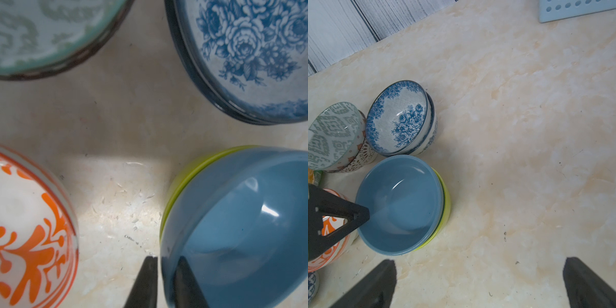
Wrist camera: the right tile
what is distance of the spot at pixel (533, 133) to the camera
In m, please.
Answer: 0.255 m
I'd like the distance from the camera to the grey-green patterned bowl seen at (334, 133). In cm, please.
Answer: 34.2 cm
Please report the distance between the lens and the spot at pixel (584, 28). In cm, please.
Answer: 27.4 cm
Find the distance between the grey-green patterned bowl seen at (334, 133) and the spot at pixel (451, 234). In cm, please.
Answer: 27.5 cm
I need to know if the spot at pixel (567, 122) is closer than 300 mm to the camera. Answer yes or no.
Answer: yes
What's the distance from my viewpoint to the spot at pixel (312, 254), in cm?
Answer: 16.0 cm
